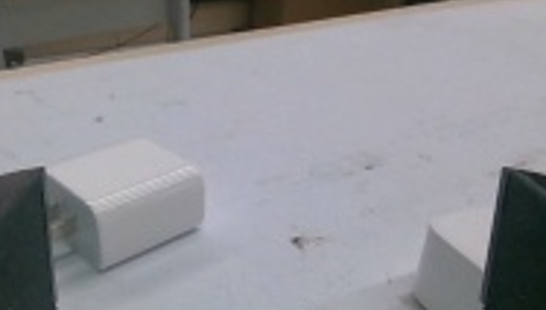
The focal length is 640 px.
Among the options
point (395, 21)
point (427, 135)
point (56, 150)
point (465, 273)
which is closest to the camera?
point (465, 273)

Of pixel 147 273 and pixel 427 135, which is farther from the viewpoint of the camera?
pixel 427 135

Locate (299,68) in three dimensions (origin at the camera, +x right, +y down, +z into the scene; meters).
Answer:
(0.016, -0.057, 0.438)

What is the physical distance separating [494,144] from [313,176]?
10.4 cm

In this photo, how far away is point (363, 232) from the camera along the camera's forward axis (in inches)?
10.25

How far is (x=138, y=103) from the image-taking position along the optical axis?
375mm

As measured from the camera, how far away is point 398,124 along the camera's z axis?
0.359m

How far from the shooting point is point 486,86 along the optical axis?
1.385ft

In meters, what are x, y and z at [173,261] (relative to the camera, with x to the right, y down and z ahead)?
(-0.038, 0.040, 0.236)

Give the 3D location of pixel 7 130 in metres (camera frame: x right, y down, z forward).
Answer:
(-0.145, -0.014, 0.334)

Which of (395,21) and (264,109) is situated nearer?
(264,109)

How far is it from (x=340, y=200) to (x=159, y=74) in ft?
0.620

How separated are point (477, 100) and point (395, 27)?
0.529ft

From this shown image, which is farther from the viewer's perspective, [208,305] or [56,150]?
[56,150]

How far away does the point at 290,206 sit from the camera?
27.7 centimetres

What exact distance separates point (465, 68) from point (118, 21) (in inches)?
64.99

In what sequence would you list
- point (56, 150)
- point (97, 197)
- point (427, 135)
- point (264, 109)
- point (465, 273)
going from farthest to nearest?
point (264, 109), point (427, 135), point (56, 150), point (97, 197), point (465, 273)

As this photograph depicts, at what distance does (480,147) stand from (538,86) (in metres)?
0.115

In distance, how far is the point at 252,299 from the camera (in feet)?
0.716

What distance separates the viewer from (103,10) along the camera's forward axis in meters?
1.903

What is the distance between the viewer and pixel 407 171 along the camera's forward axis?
310mm

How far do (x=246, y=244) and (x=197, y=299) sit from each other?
0.128 feet

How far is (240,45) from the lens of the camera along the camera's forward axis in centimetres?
48.3
